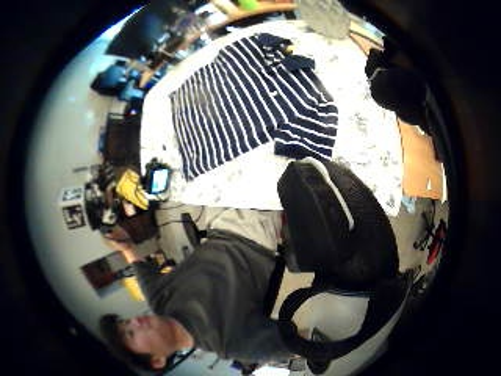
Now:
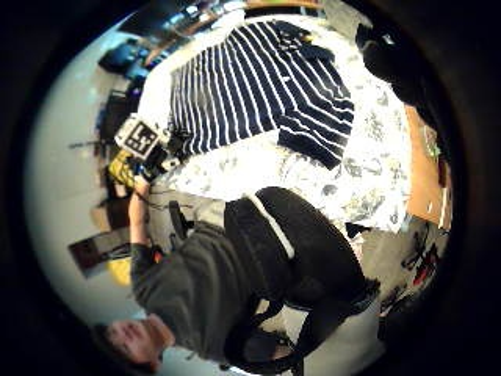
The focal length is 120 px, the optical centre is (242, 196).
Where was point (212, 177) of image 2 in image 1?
[221, 189]
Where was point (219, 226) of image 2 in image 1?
[231, 230]
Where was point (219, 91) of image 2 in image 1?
[217, 111]
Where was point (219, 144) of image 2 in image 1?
[225, 160]
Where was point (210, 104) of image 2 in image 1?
[211, 123]
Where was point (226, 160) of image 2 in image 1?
[232, 173]
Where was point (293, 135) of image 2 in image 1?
[287, 145]
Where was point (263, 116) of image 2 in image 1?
[259, 131]
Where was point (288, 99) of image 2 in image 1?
[279, 112]
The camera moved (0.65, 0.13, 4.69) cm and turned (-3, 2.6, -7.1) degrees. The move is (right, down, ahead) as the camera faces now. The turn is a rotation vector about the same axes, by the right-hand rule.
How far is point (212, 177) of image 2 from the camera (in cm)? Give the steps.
Same point in image 1: (221, 189)
Lens distortion: small
Without the rotation = (221, 189) rotated by (3, -2.6, 7.1) degrees = (217, 180)
Disparity in x = 217 - 212 = 5 px, too small to triangulate
Depth ~ 35.5 cm
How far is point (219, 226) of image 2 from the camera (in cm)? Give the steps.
Same point in image 1: (231, 230)
Lens distortion: small
Without the rotation = (231, 230) rotated by (3, -2.6, 7.1) degrees = (222, 222)
Disparity in y = 222 - 226 = -4 px, too small to triangulate
Depth ~ 51.2 cm
